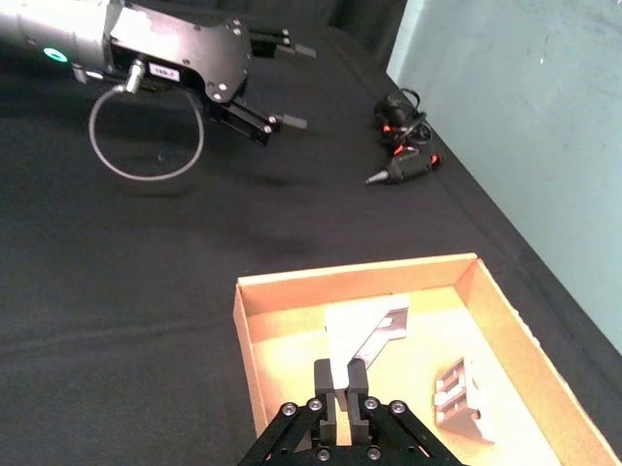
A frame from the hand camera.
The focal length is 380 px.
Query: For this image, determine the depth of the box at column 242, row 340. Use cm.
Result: 24.9 cm
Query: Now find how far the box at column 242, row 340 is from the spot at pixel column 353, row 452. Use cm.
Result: 14.6 cm
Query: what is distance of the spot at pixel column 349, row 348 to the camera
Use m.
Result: 0.148 m
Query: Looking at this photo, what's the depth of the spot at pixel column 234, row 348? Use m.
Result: 0.257 m
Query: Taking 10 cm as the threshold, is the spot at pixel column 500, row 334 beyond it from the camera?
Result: Yes
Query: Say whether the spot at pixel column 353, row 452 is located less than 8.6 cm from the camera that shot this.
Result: No
